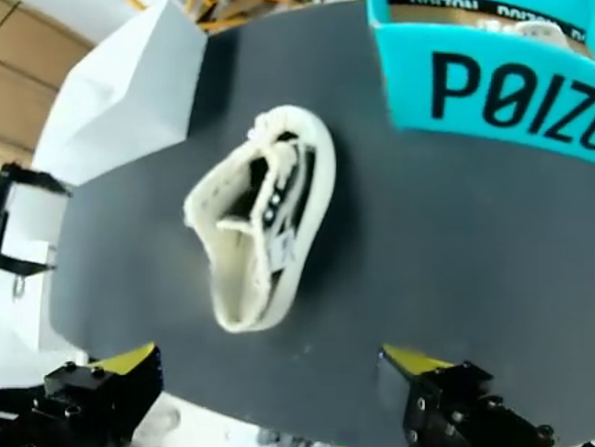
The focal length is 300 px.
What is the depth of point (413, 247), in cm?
27.3
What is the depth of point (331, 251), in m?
0.311
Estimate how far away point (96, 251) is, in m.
0.502
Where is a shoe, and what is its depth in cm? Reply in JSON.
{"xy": [256, 211], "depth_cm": 23.8}
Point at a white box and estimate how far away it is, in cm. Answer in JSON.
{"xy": [123, 104], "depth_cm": 33.5}
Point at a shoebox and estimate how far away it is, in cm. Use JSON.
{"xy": [486, 69], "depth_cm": 16.4}
